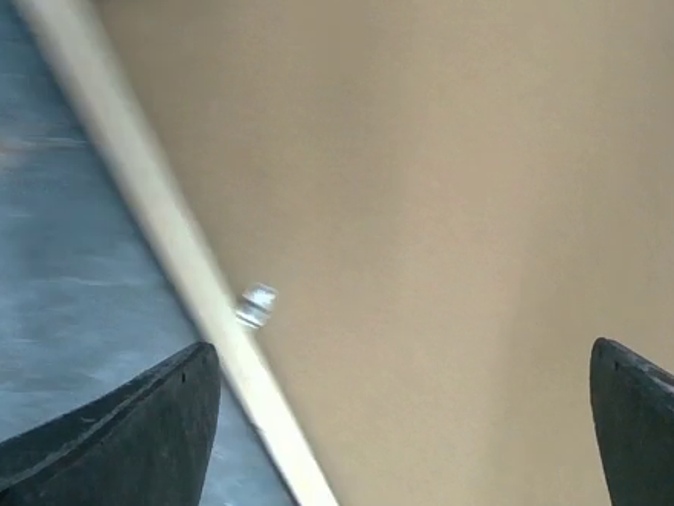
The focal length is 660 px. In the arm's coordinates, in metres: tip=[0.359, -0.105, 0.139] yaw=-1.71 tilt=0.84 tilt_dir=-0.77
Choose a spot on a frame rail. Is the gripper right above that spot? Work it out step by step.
Frame rail: at (166, 193)
Where the gripper would land: (216, 252)
Error right in the image ~ -0.018 m
Error up in the image ~ 0.025 m
Image right, in the arm's axes = (cos(yaw), sin(yaw)) = (cos(-1.71), sin(-1.71)) = (-0.139, -0.990)
Image up, in the arm's axes = (-sin(yaw), cos(yaw)) = (0.990, -0.139)
Move = error right * image right + error up * image up = -0.018 * (-0.139, -0.990) + 0.025 * (0.990, -0.139) = (0.027, 0.014) m
Target = tip + move = (0.359, -0.105) + (0.027, 0.014) = (0.386, -0.091) m
Length of the move = sqrt(0.027**2 + 0.014**2) = 0.030 m
Lined up (within 0.02 m)? 0.030 >= 0.02, so no
